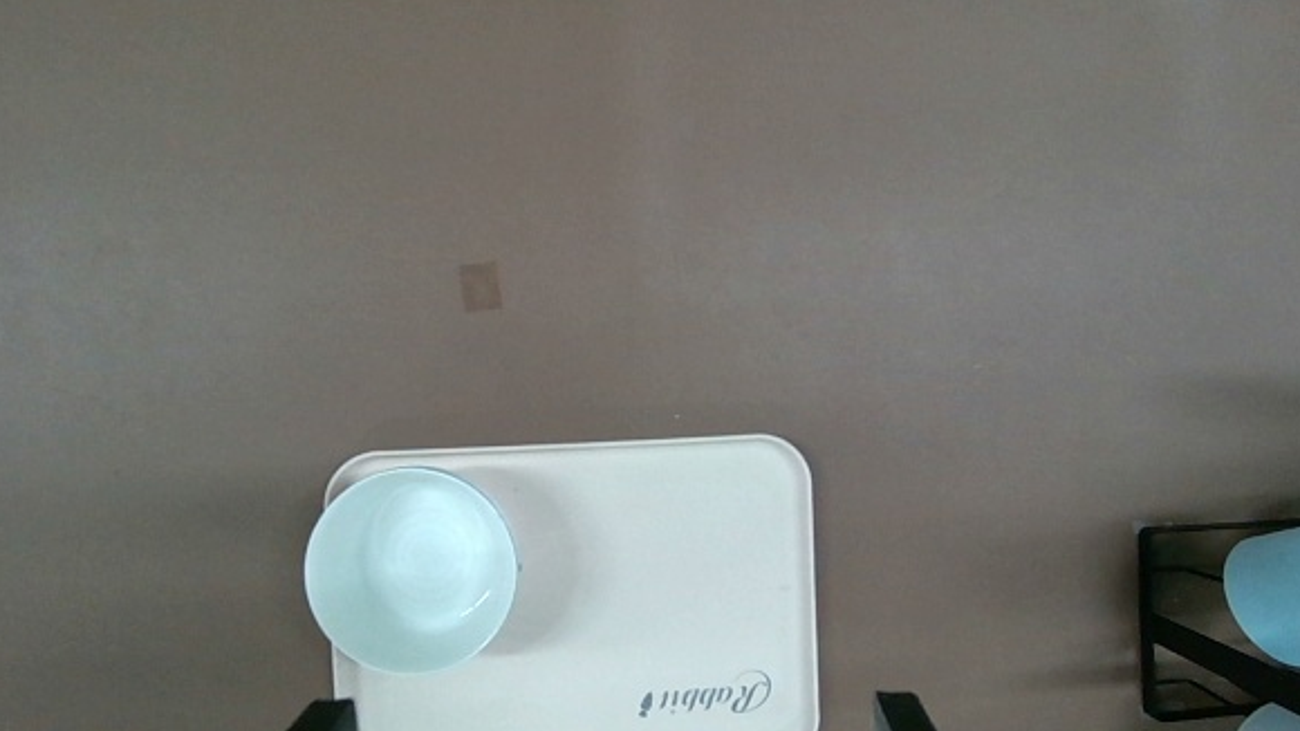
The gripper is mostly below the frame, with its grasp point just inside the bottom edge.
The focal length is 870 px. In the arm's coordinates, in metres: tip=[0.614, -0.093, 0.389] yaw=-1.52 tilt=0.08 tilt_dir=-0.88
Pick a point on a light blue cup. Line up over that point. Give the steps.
Light blue cup: at (411, 563)
Spot straight below the gripper: (620, 457)
Error right in the picture ≈ -0.130 m
Error up in the picture ≈ -0.060 m
Picture right, in the arm's axes = (cos(yaw), sin(yaw)) = (cos(-1.52), sin(-1.52)) = (0.051, -0.999)
Picture up, in the arm's axes = (-sin(yaw), cos(yaw)) = (0.999, 0.051)
Move = error right × picture right + error up × picture up = -0.130 × (0.051, -0.999) + (-0.060) × (0.999, 0.051) = (-0.067, 0.127) m
Goal = tip + move = (0.614, -0.093) + (-0.067, 0.127) = (0.547, 0.034) m
Distance to move = √((-0.067)² + 0.127²) = 0.144 m
Lined up before moving (within 0.02 m)? 0.144 ≥ 0.02, so no
